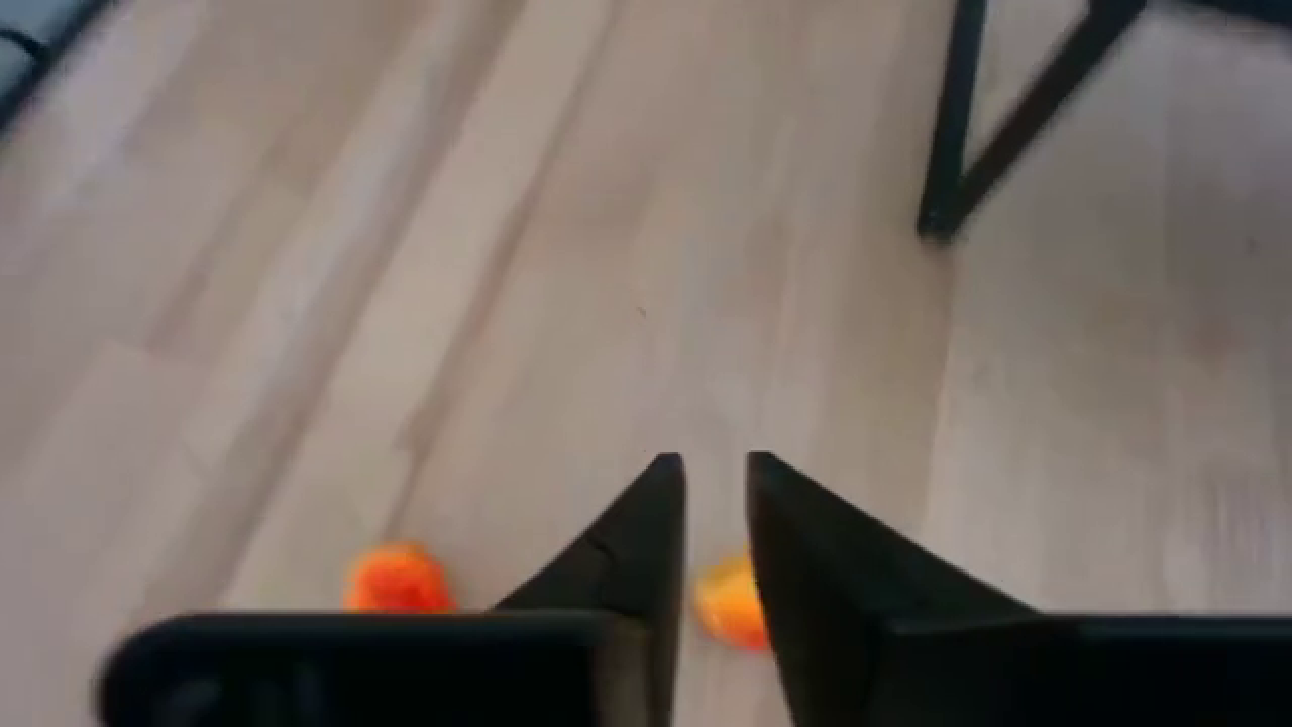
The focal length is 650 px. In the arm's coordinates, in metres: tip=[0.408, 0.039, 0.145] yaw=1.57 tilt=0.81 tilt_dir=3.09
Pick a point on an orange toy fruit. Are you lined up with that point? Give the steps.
Orange toy fruit: at (396, 584)
Spot straight below the gripper: (659, 586)
Offset right in the image ~ -0.087 m
Offset up in the image ~ -0.003 m
Image right, in the arm's axes = (cos(yaw), sin(yaw)) = (cos(1.57), sin(1.57)) = (0.001, 1.000)
Image up, in the arm's axes = (-sin(yaw), cos(yaw)) = (-1.000, 0.001)
Move = offset right * image right + offset up * image up = -0.087 * (0.001, 1.000) + (-0.003) * (-1.000, 0.001) = (0.003, -0.087) m
Target = tip + move = (0.408, 0.039) + (0.003, -0.087) = (0.411, -0.048) m
Distance to move = sqrt(0.003**2 + (-0.087)**2) = 0.087 m
Lined up (within 0.02 m)? 0.087 >= 0.02, so no
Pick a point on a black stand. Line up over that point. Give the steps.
Black stand: at (957, 188)
Spot straight below the gripper: (659, 586)
Offset right in the image ~ 0.117 m
Offset up in the image ~ 0.146 m
Image right, in the arm's axes = (cos(yaw), sin(yaw)) = (cos(1.57), sin(1.57)) = (0.001, 1.000)
Image up, in the arm's axes = (-sin(yaw), cos(yaw)) = (-1.000, 0.001)
Move = offset right * image right + offset up * image up = 0.117 * (0.001, 1.000) + 0.146 * (-1.000, 0.001) = (-0.146, 0.117) m
Target = tip + move = (0.408, 0.039) + (-0.146, 0.117) = (0.262, 0.156) m
Distance to move = sqrt((-0.146)**2 + 0.117**2) = 0.187 m
Lined up before moving (within 0.02 m)? 0.187 >= 0.02, so no
